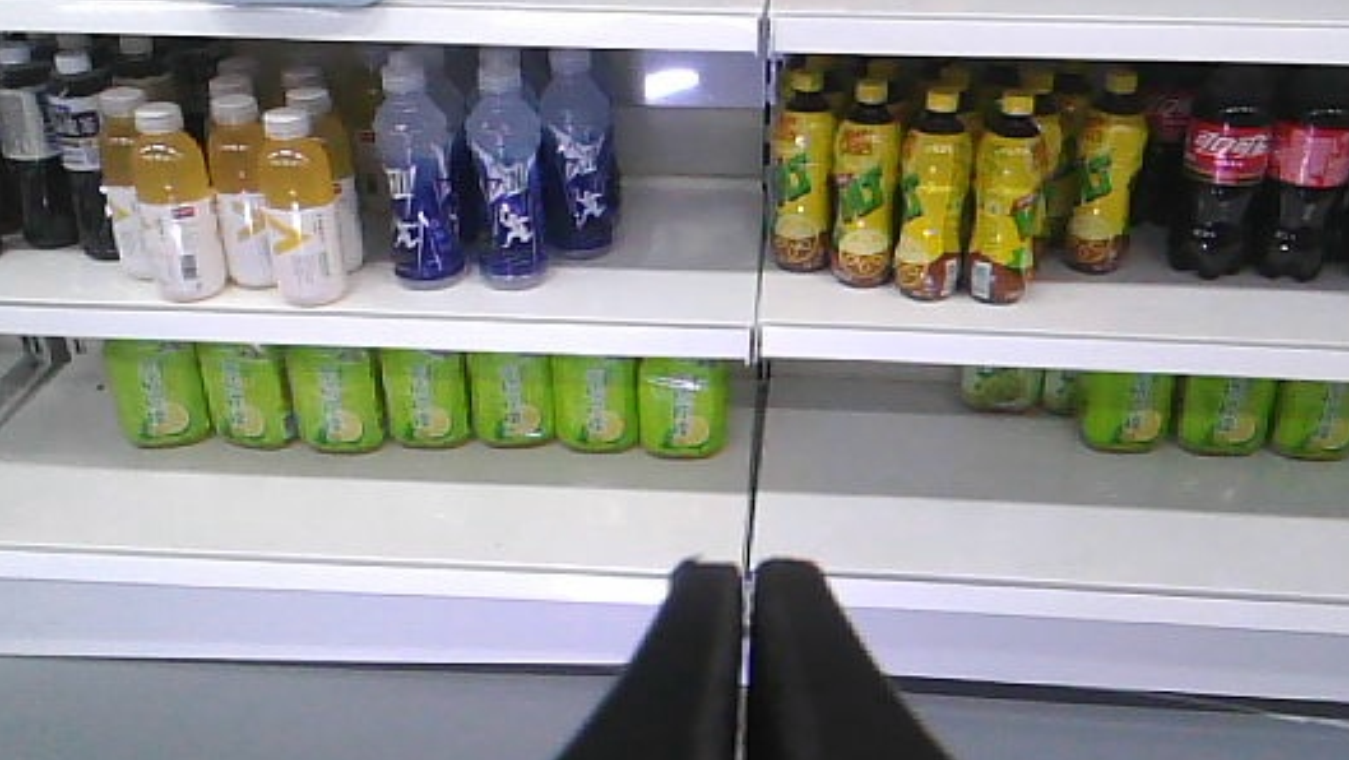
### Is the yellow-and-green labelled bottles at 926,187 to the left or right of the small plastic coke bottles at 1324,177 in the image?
left

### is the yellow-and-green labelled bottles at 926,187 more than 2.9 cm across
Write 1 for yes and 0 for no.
1

